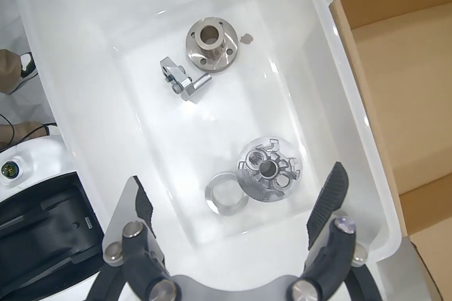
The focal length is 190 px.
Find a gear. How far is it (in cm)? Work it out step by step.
Location: (268, 173)
Endpoints: (238, 165), (300, 174)
Apparent size = √((300 - 238)² + (174 - 165)²) = 63 px
True size ≈ 5.7 cm
Distance from the camera = focal length × true size / apparent size = 190 × 5.7 / 63 = 17.2 cm
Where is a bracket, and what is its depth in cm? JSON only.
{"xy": [182, 81], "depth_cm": 19.6}
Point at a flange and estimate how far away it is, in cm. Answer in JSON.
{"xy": [211, 44], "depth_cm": 19.2}
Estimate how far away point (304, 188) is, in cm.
22.1
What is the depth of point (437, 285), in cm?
15.1
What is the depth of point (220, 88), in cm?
21.6
